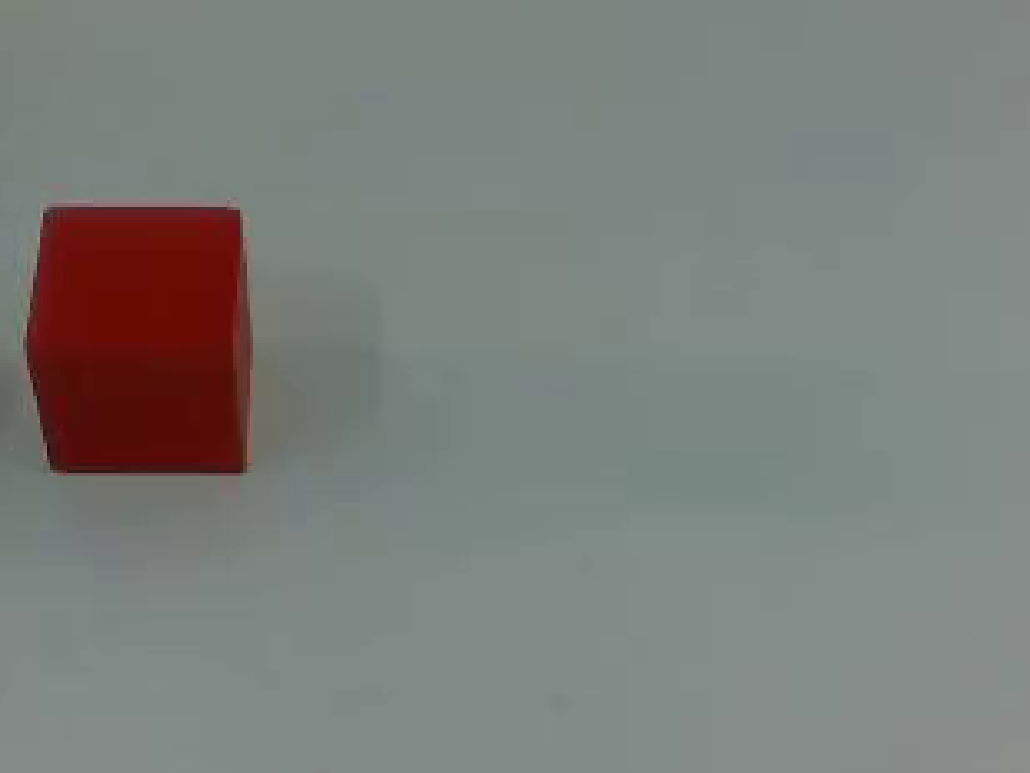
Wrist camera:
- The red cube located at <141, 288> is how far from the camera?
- Measured from the camera, the red cube located at <141, 288> is 47.0 centimetres away.
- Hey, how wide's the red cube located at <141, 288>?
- The red cube located at <141, 288> is roughly 5.0 centimetres across.
